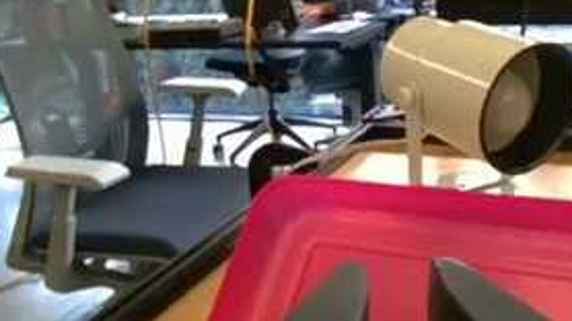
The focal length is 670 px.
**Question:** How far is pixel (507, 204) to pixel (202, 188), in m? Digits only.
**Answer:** 1.40

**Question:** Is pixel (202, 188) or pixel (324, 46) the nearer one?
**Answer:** pixel (202, 188)

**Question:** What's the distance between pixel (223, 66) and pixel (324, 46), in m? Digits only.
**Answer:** 0.40

